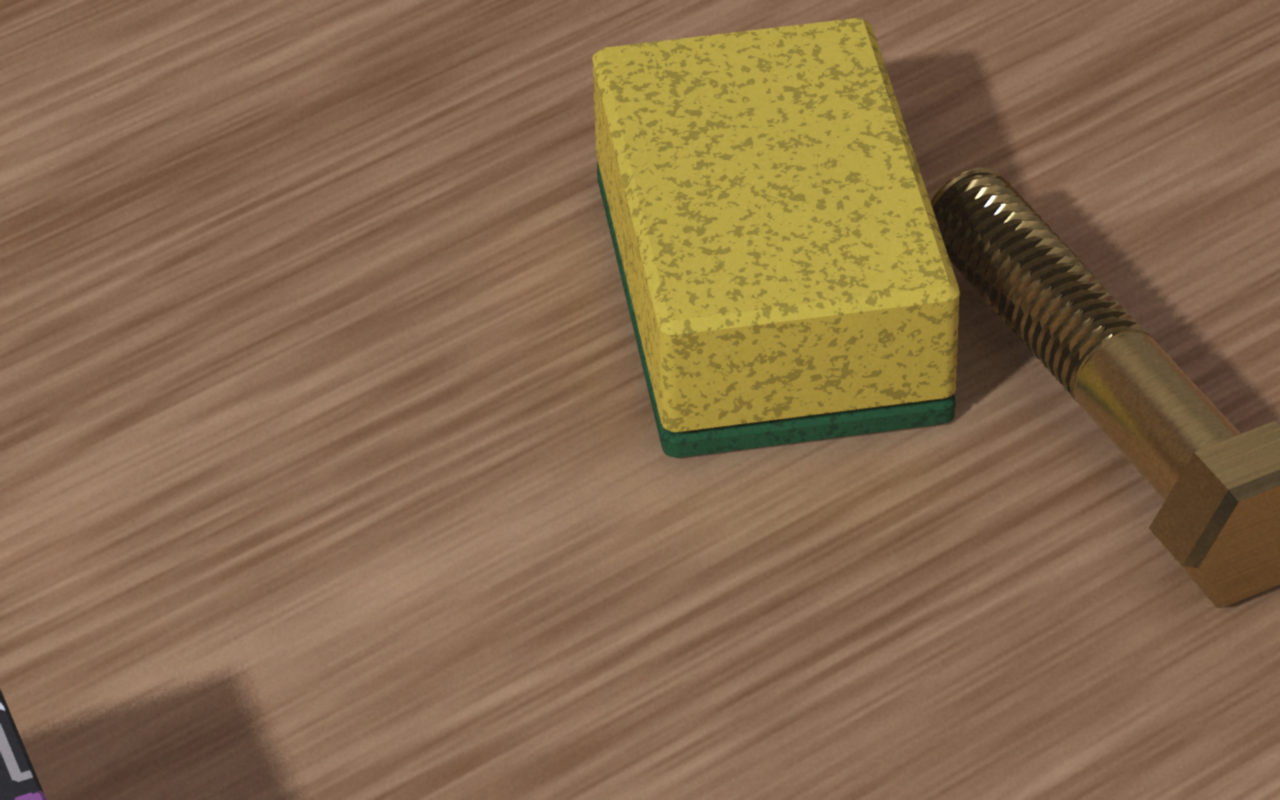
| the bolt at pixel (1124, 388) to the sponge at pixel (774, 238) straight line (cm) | 7.5 |
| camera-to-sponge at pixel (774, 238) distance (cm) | 82.9 |
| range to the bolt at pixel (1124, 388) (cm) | 81.2 |
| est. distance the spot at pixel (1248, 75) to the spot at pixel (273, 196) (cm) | 21.4 |
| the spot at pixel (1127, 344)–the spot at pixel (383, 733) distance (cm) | 16.4 |
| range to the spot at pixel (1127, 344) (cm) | 81.9 |
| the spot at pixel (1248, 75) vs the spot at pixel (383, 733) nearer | spot at pixel (383, 733) |
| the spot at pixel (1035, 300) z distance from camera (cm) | 83.6 |
